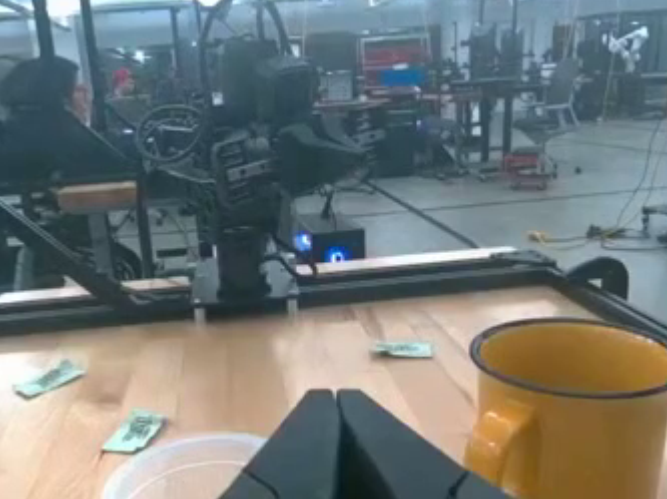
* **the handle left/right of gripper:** right
